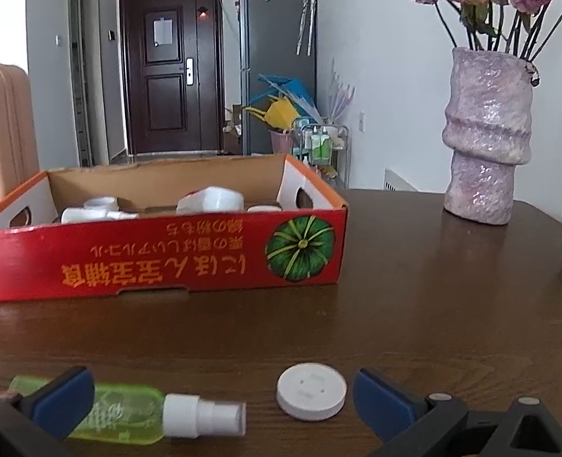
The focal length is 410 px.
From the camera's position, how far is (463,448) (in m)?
0.077

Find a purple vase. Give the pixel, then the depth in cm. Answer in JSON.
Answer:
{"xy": [488, 136], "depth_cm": 49.3}

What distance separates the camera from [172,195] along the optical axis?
527mm

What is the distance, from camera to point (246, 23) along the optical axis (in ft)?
9.094

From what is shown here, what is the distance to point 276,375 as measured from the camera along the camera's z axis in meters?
0.246

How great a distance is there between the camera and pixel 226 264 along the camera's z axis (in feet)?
1.086

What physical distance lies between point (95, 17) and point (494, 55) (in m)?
4.106

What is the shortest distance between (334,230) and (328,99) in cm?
238.6

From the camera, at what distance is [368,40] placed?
1703 millimetres

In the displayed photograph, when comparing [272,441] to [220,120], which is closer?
[272,441]

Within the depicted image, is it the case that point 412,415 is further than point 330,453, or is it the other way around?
point 330,453

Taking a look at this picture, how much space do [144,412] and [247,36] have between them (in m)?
3.050

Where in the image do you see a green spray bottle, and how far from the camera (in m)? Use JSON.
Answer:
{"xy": [136, 412], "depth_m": 0.175}

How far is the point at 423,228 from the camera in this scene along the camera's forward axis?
1.667 feet

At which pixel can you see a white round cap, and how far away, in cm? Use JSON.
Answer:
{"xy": [311, 392], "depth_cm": 22.1}

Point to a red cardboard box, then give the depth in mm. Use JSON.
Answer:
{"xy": [158, 262], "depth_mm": 318}

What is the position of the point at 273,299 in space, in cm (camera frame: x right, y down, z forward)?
(-0.6, 5.8, 33.2)

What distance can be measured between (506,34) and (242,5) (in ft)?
8.782

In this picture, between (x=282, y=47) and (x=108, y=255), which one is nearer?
(x=108, y=255)

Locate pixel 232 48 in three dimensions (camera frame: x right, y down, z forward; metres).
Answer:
(-0.500, -2.071, 4.380)

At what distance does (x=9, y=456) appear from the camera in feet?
0.187
